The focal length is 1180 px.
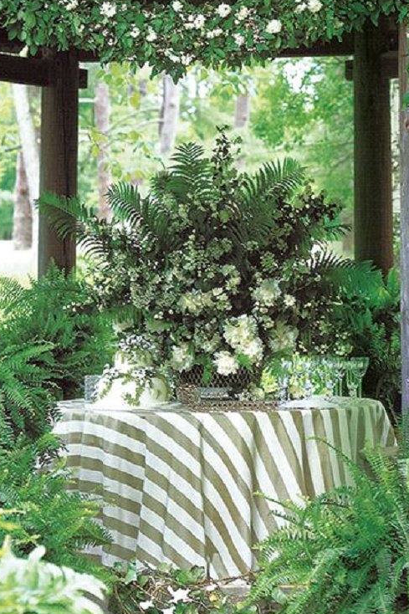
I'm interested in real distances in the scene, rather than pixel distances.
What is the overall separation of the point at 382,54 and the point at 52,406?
3892mm

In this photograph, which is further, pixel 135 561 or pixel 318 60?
pixel 318 60

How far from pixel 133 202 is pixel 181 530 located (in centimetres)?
134

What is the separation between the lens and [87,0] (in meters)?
4.75

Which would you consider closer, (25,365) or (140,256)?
(25,365)

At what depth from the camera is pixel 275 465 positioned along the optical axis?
4.19 meters

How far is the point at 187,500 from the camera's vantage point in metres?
4.17

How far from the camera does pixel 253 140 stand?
16.9 metres

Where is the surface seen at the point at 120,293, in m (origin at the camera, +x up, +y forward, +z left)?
(0.05, 4.64, 0.33)

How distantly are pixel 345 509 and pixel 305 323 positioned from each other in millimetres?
1546

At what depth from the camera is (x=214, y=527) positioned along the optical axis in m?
4.20

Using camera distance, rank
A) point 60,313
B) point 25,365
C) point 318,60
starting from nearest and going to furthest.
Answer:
1. point 25,365
2. point 60,313
3. point 318,60

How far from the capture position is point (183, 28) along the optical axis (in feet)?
15.3

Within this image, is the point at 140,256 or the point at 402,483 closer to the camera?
the point at 402,483

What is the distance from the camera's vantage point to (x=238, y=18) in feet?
15.2

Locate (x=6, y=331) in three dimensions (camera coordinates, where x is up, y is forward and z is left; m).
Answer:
(-0.10, 4.75, 0.80)

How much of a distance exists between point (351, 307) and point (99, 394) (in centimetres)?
227

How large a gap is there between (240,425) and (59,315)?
4.69ft

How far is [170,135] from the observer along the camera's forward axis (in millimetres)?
16929

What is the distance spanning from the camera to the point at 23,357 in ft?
12.5

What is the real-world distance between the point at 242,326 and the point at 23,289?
1.54 metres

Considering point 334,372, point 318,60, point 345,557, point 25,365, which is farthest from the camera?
point 318,60

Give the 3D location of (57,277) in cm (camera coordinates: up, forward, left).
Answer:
(15, 600, 75)
